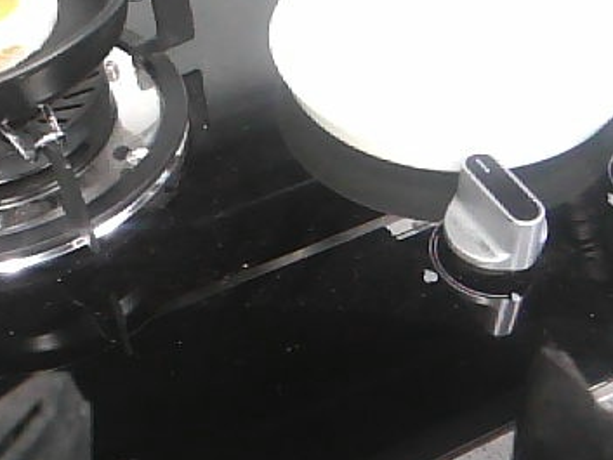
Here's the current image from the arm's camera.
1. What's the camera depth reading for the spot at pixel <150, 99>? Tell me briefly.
In camera coordinates, the spot at pixel <150, 99> has a depth of 41.6 centimeters.
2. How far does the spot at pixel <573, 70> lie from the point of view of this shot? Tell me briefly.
The depth of the spot at pixel <573, 70> is 40.7 centimeters.
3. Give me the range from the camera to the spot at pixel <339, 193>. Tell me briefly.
The depth of the spot at pixel <339, 193> is 38.0 centimeters.
